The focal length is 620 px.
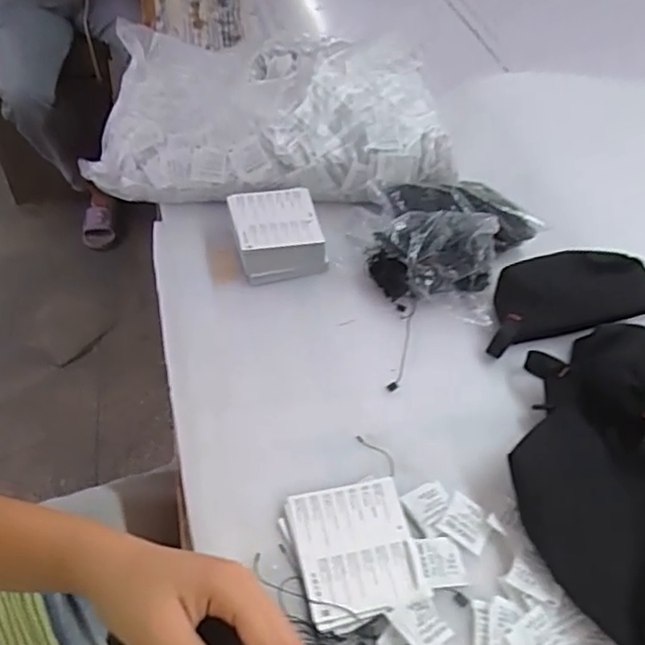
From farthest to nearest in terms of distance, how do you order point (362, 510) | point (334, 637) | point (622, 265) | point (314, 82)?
point (314, 82) → point (622, 265) → point (362, 510) → point (334, 637)

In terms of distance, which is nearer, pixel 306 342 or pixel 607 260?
pixel 306 342

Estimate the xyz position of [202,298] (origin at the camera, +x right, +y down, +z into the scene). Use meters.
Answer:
(-0.130, -0.026, 0.670)

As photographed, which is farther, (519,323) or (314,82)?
(314,82)

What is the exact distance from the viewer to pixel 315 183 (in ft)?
2.388

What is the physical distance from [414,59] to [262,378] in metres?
0.513

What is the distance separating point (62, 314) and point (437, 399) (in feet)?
4.432

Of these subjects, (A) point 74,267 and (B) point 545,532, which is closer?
(B) point 545,532

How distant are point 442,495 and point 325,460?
0.353 feet

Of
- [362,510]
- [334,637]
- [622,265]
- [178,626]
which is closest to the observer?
[178,626]

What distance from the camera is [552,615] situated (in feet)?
1.498

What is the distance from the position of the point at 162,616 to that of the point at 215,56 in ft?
2.458

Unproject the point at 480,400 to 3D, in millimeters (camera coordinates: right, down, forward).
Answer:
(151, 75, 596)

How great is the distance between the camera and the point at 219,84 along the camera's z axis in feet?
2.594

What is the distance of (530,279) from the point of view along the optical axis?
2.223ft

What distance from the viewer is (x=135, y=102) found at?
2.606 ft

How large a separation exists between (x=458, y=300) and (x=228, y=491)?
30.7 cm

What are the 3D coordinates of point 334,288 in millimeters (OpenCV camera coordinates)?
(14, -38, 690)

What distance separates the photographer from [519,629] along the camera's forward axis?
1.471 feet

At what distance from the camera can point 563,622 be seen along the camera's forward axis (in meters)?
0.455

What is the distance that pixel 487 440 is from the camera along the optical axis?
0.565 metres

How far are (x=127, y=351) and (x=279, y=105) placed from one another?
0.999 meters

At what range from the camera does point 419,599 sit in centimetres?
45.9
